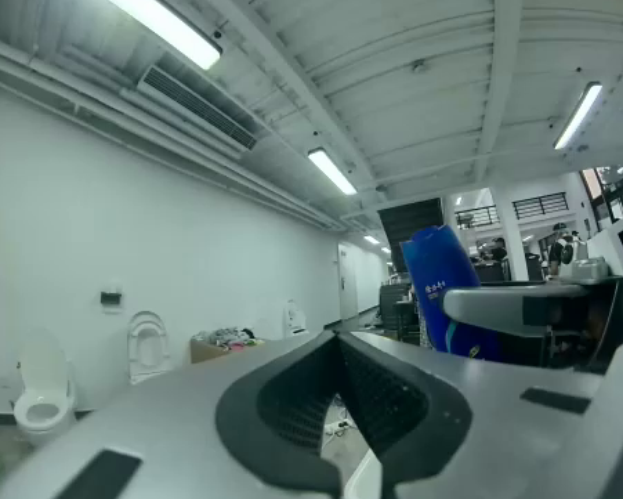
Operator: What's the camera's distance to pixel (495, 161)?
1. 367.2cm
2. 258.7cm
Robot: 2
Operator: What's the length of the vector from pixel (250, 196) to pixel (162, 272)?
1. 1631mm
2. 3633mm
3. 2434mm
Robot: 1
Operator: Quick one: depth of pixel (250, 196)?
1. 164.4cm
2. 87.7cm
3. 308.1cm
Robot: 3
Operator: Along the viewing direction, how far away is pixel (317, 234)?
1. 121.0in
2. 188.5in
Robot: 2
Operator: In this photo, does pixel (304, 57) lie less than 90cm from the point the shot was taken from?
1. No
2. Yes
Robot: 1
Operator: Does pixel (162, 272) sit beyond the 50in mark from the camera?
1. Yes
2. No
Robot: 1
